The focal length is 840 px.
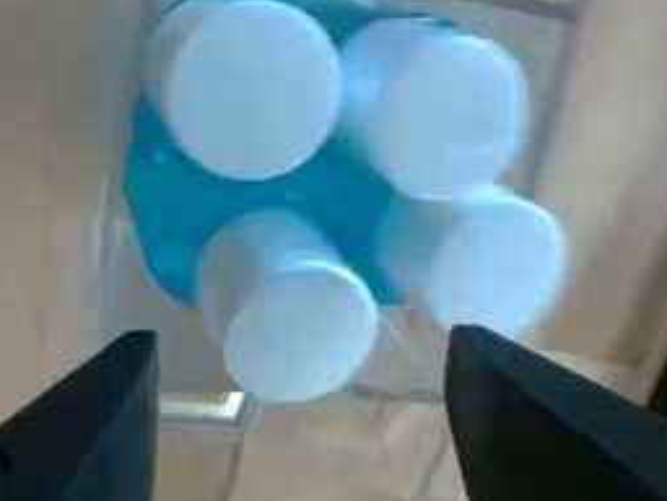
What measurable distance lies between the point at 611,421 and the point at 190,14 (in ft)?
0.222

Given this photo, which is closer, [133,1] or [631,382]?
[133,1]

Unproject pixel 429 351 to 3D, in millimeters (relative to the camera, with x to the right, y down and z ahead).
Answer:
(26, 28, 244)

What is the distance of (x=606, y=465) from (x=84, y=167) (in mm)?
150

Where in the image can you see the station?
(452, 16)

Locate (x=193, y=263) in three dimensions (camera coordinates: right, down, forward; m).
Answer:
(-0.022, 0.002, 0.130)

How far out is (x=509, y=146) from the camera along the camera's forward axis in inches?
4.67

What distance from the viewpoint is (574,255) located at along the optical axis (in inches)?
9.86

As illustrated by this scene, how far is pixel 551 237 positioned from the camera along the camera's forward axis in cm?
12.5

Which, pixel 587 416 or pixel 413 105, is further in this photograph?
pixel 413 105

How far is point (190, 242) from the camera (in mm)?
129

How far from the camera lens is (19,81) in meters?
0.181

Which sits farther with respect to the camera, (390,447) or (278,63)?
(390,447)

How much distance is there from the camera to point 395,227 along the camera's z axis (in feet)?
0.421

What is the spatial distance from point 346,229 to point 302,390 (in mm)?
26

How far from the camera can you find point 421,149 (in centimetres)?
11.5

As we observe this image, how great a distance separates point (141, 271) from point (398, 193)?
0.096 m

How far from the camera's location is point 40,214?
0.634 feet
